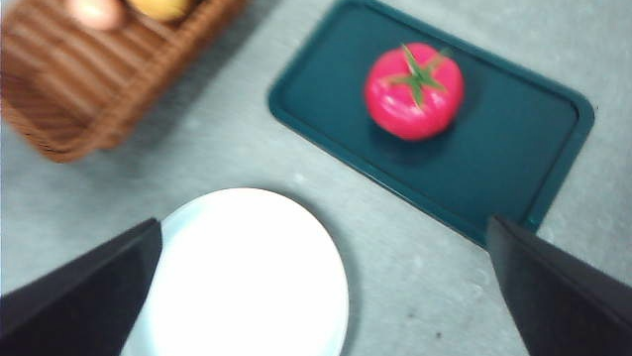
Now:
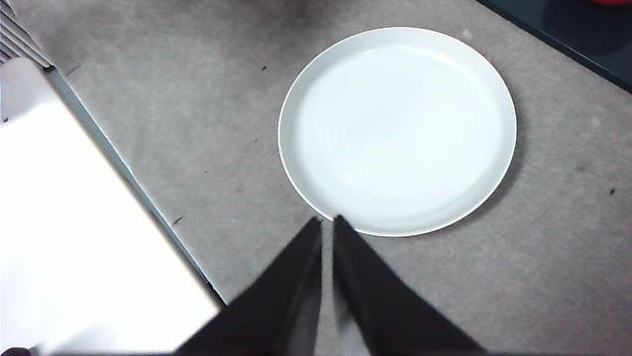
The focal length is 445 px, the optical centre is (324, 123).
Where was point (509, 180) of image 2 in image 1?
[350, 339]
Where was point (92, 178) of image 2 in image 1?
out of view
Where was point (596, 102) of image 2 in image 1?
[417, 239]
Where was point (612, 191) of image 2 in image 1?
[439, 335]
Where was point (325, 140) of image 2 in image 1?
[175, 327]
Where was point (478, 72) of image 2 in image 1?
[310, 228]
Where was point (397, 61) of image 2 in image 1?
[236, 222]
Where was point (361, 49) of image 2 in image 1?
[198, 215]
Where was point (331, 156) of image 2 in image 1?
[183, 345]
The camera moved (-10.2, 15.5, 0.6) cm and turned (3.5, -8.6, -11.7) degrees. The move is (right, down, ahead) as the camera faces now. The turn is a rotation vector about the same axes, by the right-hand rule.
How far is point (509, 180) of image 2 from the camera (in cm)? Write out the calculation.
In image 1: (350, 339)
Lens distortion: small
Without the rotation = (350, 339) rotated by (-3.5, 8.6, 11.7) degrees = (370, 384)
Shift in y = 384 - 180 = 204 px
Pixels from centre = 384 - 123 = 261 px
Depth = (focal length * move down - pixels from centre * move ahead) / shift = (445 * 15.5 - 261 * 0.6) / 204 = (6897.5 - 156.6) / 204 = 6740.9 / 204 = 33.0 cm
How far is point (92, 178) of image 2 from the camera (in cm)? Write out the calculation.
In image 1: out of view, so can't triangulate
Estimated depth ~ 40.7 cm
